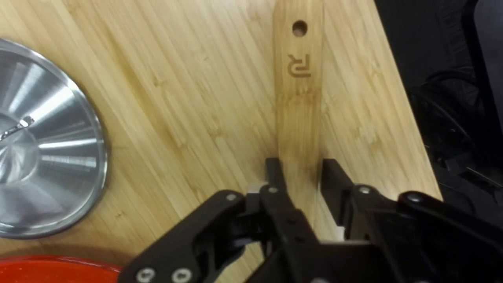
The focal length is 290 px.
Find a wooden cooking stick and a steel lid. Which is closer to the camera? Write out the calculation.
Wooden cooking stick: pixel (297, 18), depth ≈ 13.7 cm
Steel lid: pixel (53, 151), depth ≈ 16.6 cm
Depths: 13.7 < 16.6
Closer to the camera: wooden cooking stick
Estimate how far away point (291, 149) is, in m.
0.16
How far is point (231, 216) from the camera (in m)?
0.11
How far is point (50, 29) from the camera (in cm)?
15.5
